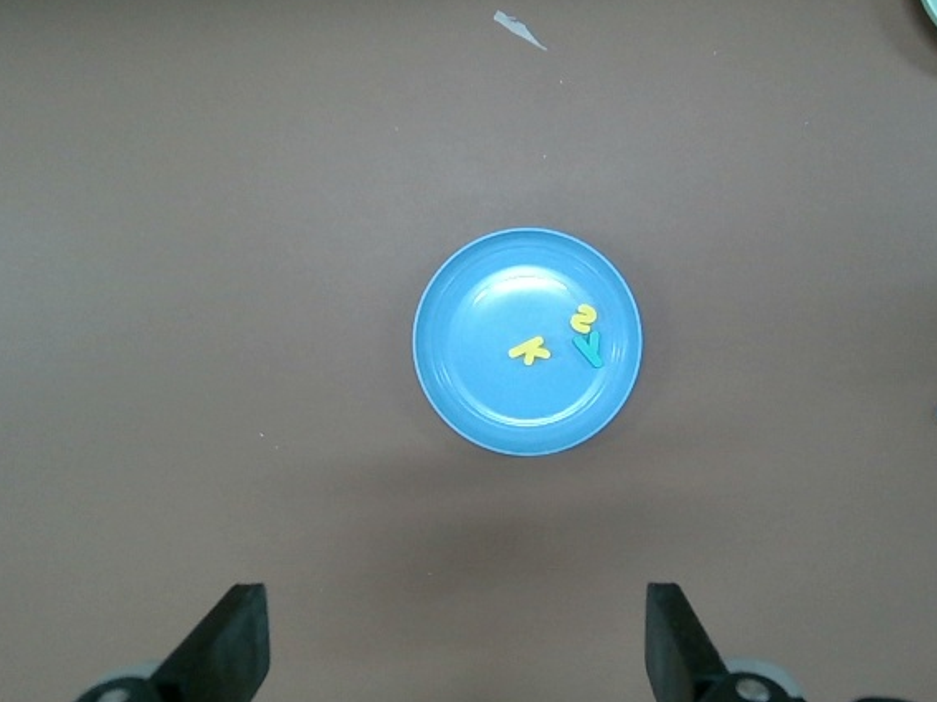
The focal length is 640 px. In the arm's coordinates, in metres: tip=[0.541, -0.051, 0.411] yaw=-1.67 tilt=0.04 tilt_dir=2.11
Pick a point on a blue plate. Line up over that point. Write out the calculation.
Blue plate: at (529, 319)
Going straight down, the gripper lands at: (501, 375)
Offset right in the image ≈ 0.025 m
Offset up in the image ≈ 0.050 m
Image right, in the arm's axes = (cos(yaw), sin(yaw)) = (cos(-1.67), sin(-1.67)) = (-0.099, -0.995)
Image up, in the arm's axes = (-sin(yaw), cos(yaw)) = (0.995, -0.099)
Move = offset right × image right + offset up × image up = 0.025 × (-0.099, -0.995) + 0.050 × (0.995, -0.099) = (0.047, -0.030) m
New position = tip + move = (0.541, -0.051) + (0.047, -0.030) = (0.588, -0.081) m
Length of the move = √(0.047² + (-0.030)²) = 0.056 m
Lined up before moving (within 0.02 m)? 0.056 ≥ 0.02, so no
